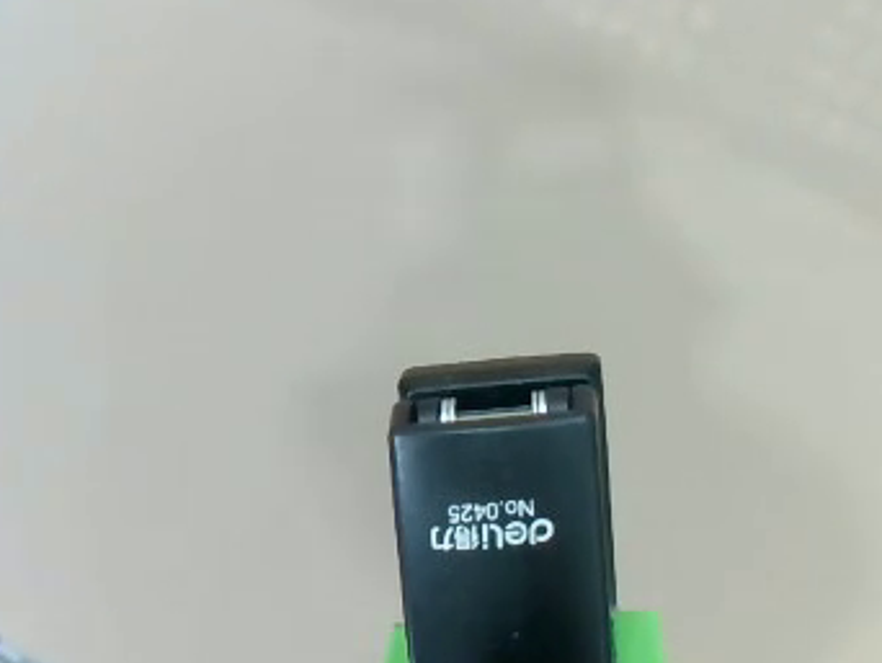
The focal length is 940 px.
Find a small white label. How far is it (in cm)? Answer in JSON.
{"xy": [478, 522], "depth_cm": 11.9}
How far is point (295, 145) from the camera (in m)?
0.333
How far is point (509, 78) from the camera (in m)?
0.314
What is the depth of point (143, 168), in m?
0.344
